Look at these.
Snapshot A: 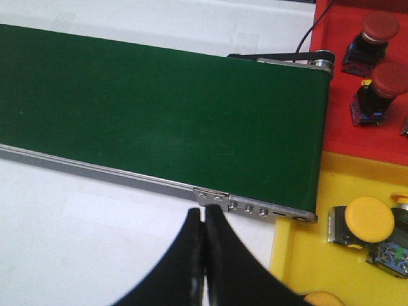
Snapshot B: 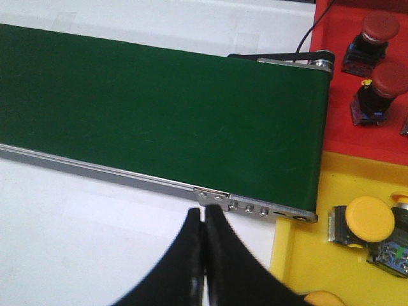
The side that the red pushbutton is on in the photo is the right.
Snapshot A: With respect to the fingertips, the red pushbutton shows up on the right side of the frame.
